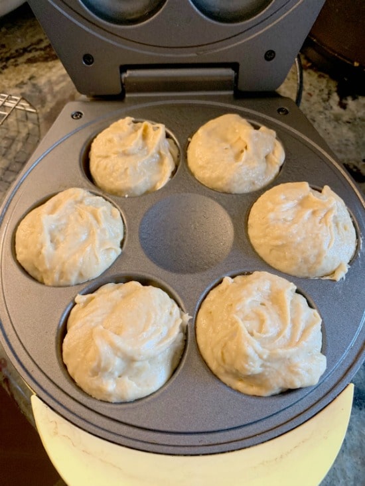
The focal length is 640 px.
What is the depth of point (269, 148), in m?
0.360
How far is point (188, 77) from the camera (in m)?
0.378
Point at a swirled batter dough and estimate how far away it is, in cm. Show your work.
Position in the image: (261, 335)
Endpoints: (208, 296), (318, 378)
Size in the image = sqrt((318 - 208)^2 + (378 - 296)^2) = 137 px
Physical size ≈ 6.5 cm
Depth = focal length * physical size / size in the image = 640 * 6.5 / 137 = 30.4 cm
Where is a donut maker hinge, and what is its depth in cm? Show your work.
Position in the image: (178, 79)
Endpoints: (121, 81), (235, 78)
Size in the image = sqrt((235 - 121)^2 + (81 - 78)^2) = 114 px
Physical size ≈ 6.8 cm
Depth = focal length * physical size / size in the image = 640 * 6.8 / 114 = 38.2 cm
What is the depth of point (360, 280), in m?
0.324
